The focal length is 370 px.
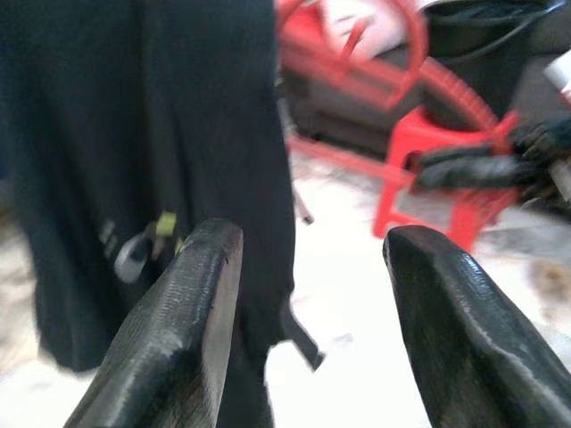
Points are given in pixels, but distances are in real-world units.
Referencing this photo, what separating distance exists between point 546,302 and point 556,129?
3.183 ft

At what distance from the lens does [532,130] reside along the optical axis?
25.3cm

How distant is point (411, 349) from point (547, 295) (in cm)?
118.3

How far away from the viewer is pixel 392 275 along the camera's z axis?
0.096m

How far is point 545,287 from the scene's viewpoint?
3.371ft

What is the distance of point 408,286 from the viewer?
0.274ft

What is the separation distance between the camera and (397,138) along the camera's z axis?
104.2 centimetres

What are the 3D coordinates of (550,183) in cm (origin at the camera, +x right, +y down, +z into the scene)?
(18.9, -2.2, 25.7)

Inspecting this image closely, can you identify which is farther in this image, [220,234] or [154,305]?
[220,234]

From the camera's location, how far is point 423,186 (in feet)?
1.009

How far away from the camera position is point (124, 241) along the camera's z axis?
241mm

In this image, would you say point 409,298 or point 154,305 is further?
point 409,298

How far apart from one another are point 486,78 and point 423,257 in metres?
1.001

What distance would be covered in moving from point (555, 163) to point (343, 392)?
79.3cm

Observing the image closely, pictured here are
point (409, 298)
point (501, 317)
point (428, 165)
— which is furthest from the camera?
point (428, 165)

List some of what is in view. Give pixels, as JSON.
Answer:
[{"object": "shirt", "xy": [161, 134]}]

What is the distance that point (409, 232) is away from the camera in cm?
9.0

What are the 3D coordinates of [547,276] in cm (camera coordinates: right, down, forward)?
(76.6, 18.6, 105.1)
